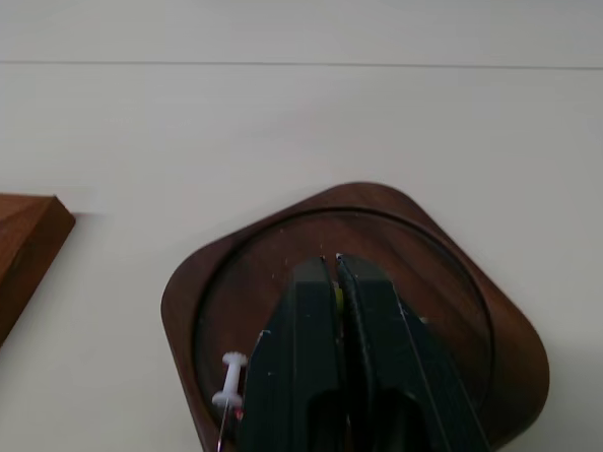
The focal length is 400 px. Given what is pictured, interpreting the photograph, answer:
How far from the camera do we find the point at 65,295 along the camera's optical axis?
14.2cm

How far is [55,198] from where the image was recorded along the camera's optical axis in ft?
0.510

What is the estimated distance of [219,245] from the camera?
141 mm

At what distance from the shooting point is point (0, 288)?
131 mm

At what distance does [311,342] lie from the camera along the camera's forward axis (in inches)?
2.50

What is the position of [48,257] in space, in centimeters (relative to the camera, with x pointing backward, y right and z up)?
(-15.1, -9.8, -1.2)

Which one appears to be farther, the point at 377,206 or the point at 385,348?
the point at 377,206

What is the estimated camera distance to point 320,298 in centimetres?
7.3

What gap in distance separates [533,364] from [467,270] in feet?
0.107

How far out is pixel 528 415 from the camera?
10.3 centimetres

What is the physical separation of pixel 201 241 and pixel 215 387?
0.059 meters

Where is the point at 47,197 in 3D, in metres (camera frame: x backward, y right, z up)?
(-0.155, -0.101, 0.011)

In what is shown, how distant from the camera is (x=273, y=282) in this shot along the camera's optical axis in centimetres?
13.2

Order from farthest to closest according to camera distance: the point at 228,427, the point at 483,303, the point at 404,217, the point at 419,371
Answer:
the point at 404,217
the point at 483,303
the point at 228,427
the point at 419,371

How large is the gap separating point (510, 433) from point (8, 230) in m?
0.178

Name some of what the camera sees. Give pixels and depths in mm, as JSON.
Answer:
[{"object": "white pushpin", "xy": [231, 379], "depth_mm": 108}, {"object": "dark brown tray", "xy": [443, 295], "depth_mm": 127}]

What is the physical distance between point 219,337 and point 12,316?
0.255 feet
